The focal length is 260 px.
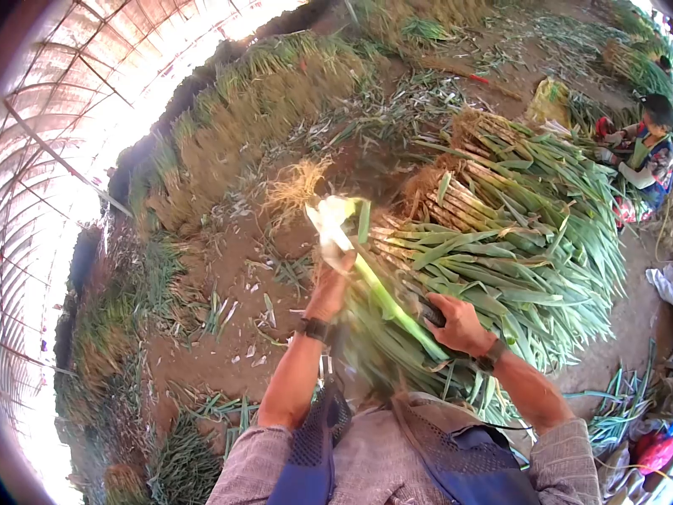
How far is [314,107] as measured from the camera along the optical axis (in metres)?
2.354

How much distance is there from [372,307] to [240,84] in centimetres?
252.9

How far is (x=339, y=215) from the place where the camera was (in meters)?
0.472

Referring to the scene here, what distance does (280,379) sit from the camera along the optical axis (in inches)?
15.06

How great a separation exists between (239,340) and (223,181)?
1625 mm

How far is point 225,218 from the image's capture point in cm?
240.0

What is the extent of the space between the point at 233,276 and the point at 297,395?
1.887 metres

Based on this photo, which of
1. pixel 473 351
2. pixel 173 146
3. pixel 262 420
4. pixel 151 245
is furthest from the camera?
pixel 151 245

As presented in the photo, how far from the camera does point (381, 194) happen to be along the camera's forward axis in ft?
5.700

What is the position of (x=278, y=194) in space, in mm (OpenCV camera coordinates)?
(-94, -92, 399)

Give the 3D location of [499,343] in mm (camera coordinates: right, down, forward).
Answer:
(288, 164, 373)

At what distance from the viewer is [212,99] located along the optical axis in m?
2.101

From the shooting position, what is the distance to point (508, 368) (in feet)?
1.111

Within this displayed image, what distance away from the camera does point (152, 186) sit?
7.431 feet

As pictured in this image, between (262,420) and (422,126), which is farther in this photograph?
(422,126)

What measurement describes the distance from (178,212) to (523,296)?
9.327 feet

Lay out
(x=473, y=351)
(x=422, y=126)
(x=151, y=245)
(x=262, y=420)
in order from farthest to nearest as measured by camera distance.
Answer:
1. (x=151, y=245)
2. (x=422, y=126)
3. (x=473, y=351)
4. (x=262, y=420)

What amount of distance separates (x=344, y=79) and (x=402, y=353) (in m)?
2.644

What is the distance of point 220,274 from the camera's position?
7.014 ft

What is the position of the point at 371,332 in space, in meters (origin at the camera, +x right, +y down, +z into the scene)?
(0.113, 0.269, 0.834)

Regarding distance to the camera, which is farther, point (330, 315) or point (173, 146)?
point (173, 146)

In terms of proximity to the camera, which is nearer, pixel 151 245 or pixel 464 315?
pixel 464 315

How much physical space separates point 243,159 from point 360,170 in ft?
4.359
